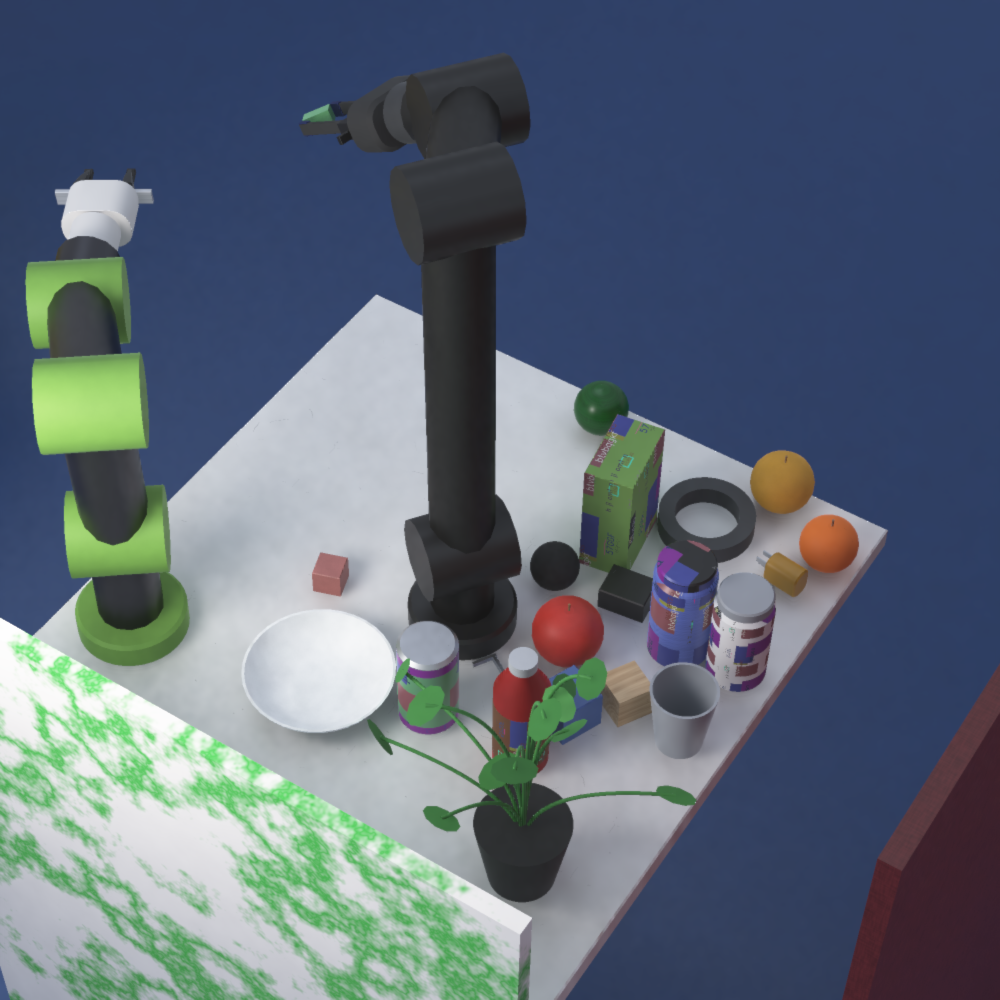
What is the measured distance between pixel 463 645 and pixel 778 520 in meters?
0.43

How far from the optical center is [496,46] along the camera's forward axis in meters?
4.46

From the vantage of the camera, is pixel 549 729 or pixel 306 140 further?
pixel 306 140

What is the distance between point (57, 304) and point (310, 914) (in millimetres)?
703

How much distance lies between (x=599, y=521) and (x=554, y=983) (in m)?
0.55

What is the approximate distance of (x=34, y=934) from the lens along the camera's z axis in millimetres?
2664

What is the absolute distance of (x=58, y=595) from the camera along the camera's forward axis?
3507 mm

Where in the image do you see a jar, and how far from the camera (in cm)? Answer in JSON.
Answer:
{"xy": [682, 603], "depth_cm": 240.3}

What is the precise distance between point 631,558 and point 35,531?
135.3 cm

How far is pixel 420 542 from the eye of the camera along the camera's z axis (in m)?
2.40

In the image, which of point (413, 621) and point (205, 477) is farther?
point (205, 477)

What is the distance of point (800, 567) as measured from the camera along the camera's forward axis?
2.55 metres

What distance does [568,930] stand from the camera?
2.27 metres

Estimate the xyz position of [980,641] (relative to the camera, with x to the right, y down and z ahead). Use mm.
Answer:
(740, 218, 3470)

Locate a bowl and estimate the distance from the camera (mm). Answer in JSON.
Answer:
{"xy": [318, 670], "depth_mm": 2484}

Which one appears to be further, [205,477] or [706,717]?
[205,477]

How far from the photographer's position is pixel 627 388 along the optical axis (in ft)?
12.55

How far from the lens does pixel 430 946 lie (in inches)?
82.20

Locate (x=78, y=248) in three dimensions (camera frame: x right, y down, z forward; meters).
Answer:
(-0.464, -0.277, 2.479)
